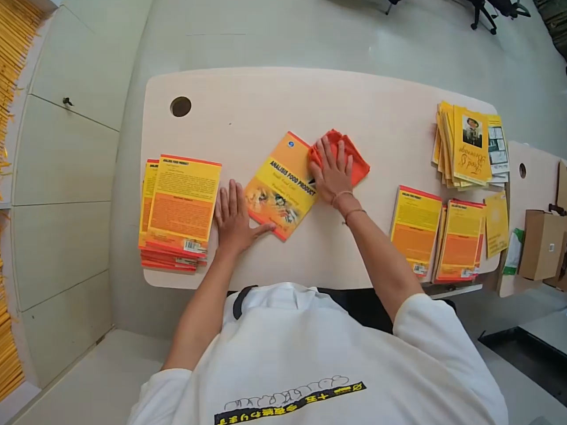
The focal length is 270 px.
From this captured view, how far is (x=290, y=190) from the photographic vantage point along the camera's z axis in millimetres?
681

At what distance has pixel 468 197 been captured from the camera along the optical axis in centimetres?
74.5

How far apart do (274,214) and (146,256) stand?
358mm

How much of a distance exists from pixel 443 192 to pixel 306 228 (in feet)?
1.608

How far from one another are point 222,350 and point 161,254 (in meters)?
0.410

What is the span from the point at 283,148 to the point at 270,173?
0.239 feet

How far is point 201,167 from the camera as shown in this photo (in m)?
0.614

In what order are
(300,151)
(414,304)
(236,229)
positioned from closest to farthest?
1. (414,304)
2. (236,229)
3. (300,151)

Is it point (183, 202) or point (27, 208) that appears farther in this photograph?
point (27, 208)

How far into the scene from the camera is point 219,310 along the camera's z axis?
0.459 m

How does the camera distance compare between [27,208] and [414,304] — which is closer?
[414,304]

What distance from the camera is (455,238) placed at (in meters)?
0.697

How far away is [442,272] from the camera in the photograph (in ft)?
2.369

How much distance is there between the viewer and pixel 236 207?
656mm

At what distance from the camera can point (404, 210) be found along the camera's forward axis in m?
0.701

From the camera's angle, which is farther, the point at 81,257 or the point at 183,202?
the point at 81,257

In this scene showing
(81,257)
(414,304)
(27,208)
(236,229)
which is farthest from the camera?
(81,257)

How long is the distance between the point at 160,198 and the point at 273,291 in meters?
0.354

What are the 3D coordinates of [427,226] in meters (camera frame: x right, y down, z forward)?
(0.426, 0.040, 0.714)

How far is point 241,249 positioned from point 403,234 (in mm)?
448

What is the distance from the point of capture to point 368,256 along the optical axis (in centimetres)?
49.6

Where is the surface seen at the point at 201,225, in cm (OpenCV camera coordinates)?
(-19.4, 3.2, 62.6)

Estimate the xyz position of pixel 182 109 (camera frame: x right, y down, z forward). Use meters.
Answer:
(-0.261, -0.278, 0.646)
